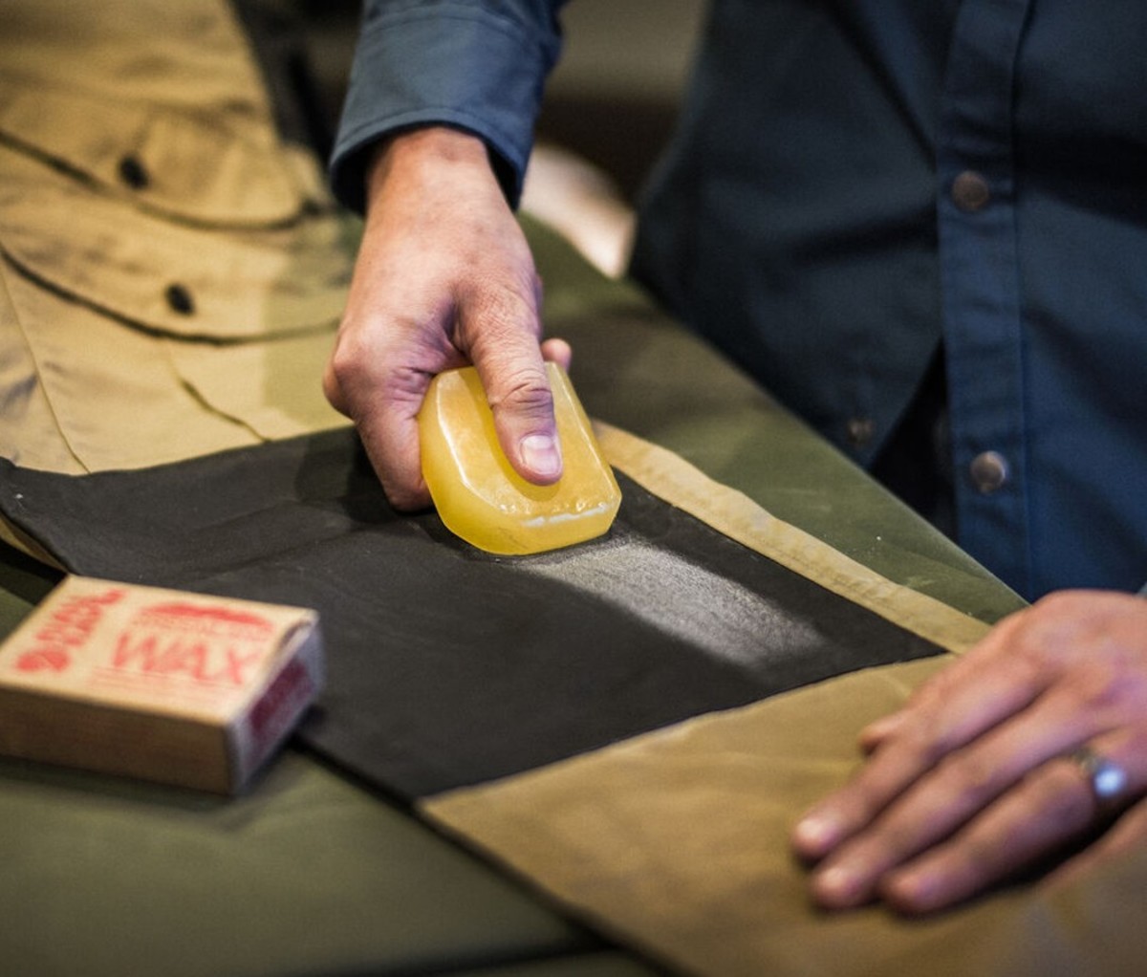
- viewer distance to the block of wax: 596 mm
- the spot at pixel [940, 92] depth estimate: 684 mm
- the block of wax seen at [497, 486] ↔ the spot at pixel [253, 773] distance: 130 mm
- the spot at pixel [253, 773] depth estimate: 509 mm
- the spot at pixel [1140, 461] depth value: 655 mm
